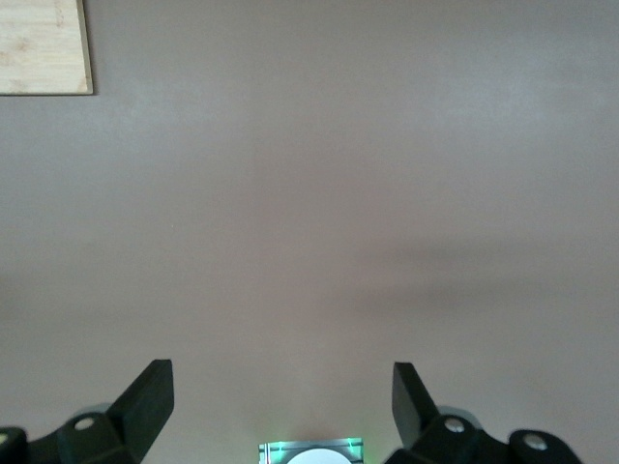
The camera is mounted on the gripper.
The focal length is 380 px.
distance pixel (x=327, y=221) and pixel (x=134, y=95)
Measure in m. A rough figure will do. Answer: 0.35
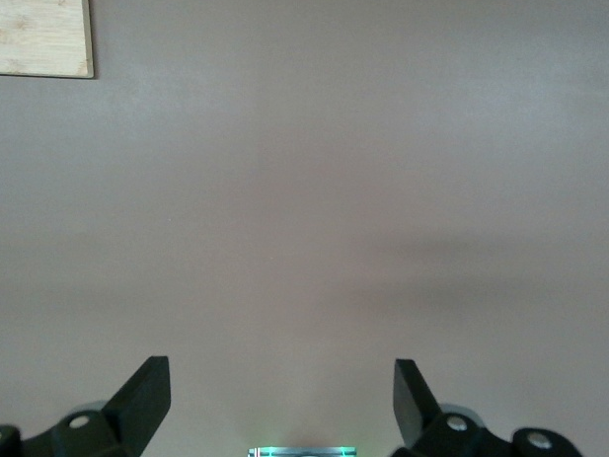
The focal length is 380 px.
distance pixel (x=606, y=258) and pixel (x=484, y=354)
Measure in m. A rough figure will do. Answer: 0.26
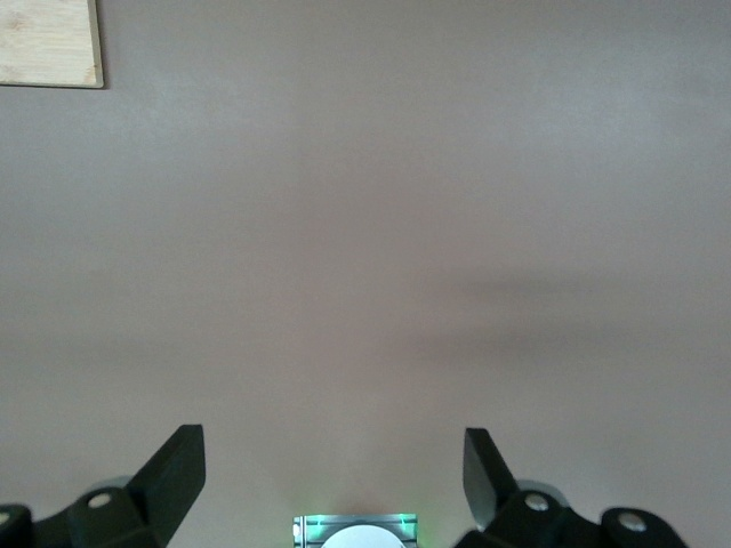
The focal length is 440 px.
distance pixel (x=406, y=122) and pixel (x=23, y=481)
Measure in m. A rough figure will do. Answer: 0.75
